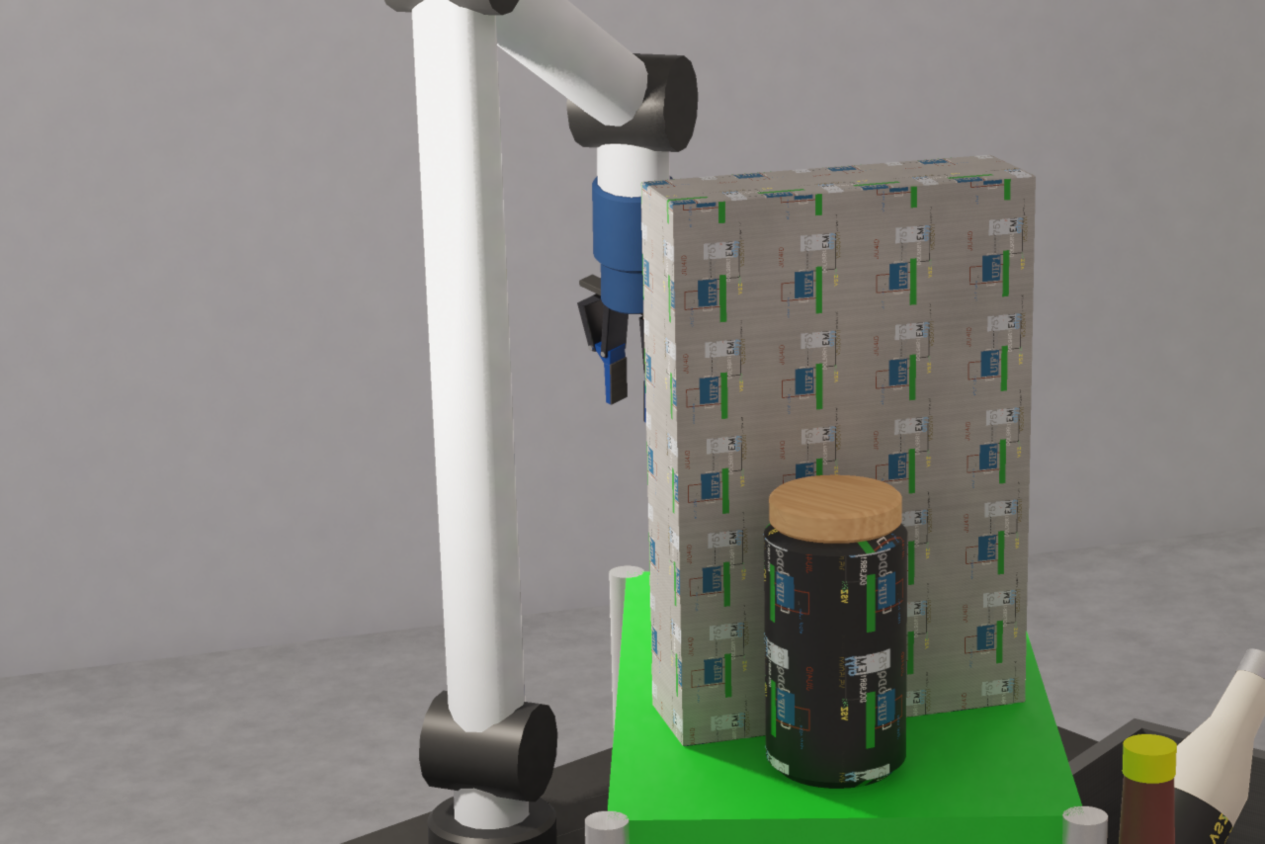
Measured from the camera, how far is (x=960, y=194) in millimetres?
1360

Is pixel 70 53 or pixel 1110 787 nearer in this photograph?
pixel 1110 787

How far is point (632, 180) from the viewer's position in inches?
85.09

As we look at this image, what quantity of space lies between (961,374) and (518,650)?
0.732m

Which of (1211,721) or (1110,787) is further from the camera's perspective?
(1110,787)

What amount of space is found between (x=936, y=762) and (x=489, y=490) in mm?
676

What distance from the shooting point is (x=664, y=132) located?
211.8cm

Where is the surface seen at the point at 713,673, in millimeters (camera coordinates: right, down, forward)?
(42, 130, 1397)

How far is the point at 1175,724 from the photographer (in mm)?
3994

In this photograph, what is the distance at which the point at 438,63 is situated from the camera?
6.223ft

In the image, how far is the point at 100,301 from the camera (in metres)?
4.161

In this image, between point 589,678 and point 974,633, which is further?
point 589,678

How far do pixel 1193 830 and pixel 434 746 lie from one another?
590mm

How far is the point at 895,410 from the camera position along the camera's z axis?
138.4 centimetres

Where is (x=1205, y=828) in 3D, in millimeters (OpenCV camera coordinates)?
(376, 267, 1778)

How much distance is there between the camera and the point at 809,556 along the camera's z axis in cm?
131.3

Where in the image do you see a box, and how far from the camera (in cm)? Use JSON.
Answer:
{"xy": [838, 380], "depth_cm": 137.1}

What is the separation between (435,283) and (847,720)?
27.97 inches
